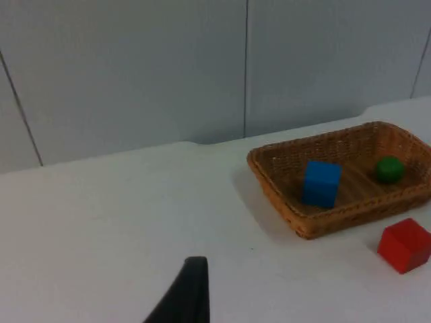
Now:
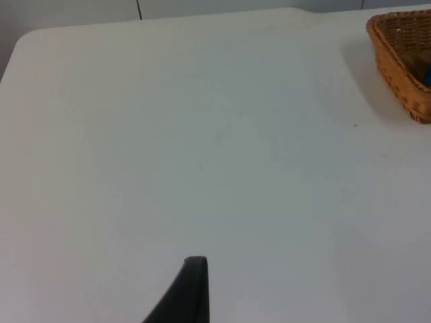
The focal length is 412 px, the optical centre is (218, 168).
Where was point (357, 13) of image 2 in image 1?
[241, 141]
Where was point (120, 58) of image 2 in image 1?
[20, 209]
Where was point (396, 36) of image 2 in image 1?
[273, 163]
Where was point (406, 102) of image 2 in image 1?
[291, 223]
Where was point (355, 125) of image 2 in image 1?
[252, 249]
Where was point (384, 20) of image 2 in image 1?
[261, 152]
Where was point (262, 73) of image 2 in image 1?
[163, 208]
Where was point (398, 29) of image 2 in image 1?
[274, 158]
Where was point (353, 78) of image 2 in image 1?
[245, 203]
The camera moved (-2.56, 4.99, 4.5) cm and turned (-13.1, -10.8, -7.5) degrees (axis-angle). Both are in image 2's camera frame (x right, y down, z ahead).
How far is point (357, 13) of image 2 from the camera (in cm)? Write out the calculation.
Same point in image 1: (241, 141)
Lens distortion: small
With the camera's turn undone = (241, 141) rotated by (13.1, 10.8, 7.5) degrees = (334, 50)
Disparity in y = 50 - 13 = 37 px
Pixels from centre = 50 - 168 = -118 px
Depth = (focal length × move down - pixels from centre × move ahead) / disparity = (412 × 4.99 - (-118) × 4.5) / 37 = (2055.88 - (-531)) / 37 = 2586.88 / 37 = 69.9 cm
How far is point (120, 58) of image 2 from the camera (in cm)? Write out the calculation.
Same point in image 1: (20, 209)
Lens distortion: small
With the camera's turn undone = (20, 209) rotated by (13.1, 10.8, 7.5) degrees = (110, 95)
Disparity in y = 95 - 58 = 37 px
Pixels from centre = 95 - 168 = -73 px
Depth = (focal length × move down - pixels from centre × move ahead) / disparity = (412 × 4.99 - (-73) × 4.5) / 37 = (2055.88 - (-328.5)) / 37 = 2384.38 / 37 = 64.4 cm
